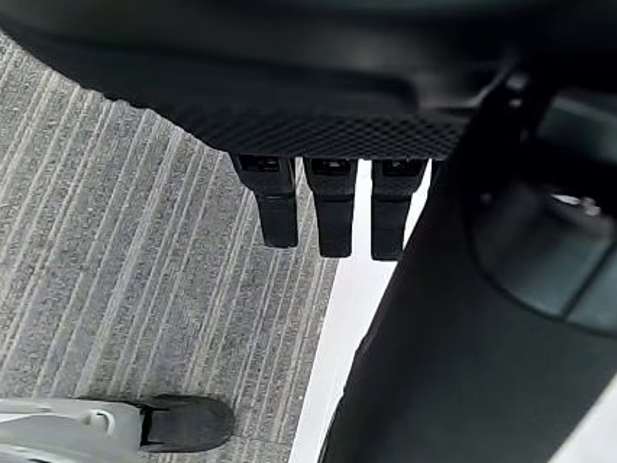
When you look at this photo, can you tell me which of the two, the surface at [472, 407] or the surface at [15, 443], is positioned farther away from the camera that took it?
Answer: surface at [15, 443]
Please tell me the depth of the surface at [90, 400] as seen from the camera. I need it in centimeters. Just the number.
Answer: 57.1
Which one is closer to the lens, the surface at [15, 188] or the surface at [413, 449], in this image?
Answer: surface at [413, 449]
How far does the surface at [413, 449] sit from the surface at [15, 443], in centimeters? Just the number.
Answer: 27.0
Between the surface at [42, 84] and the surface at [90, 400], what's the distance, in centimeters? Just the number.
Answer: 41.9
